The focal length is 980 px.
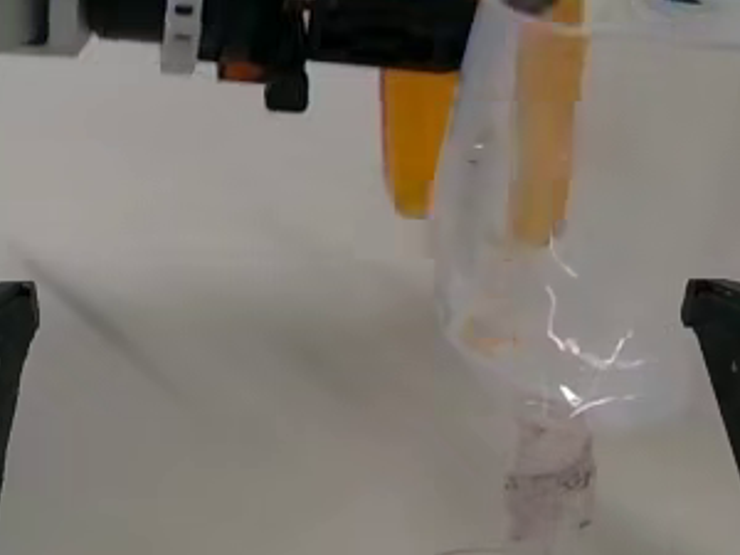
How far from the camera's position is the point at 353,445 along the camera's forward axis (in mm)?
335

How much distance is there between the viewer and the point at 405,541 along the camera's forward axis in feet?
0.981

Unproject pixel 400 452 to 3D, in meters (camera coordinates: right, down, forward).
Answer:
(0.010, 0.059, 0.334)

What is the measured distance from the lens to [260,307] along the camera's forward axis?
0.405m

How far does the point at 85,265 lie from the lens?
0.422m

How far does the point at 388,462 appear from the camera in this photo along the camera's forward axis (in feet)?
1.079

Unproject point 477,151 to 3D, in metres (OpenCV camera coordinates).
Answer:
(0.021, -0.025, 0.195)

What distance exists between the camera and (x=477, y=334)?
20.8 cm

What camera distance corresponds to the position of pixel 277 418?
1.131ft

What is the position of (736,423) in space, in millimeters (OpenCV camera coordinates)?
(36, 14, 101)

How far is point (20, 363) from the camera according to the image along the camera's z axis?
98mm

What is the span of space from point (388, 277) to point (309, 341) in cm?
6.2

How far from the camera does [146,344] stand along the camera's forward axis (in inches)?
14.79

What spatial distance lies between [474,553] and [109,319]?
0.175 meters
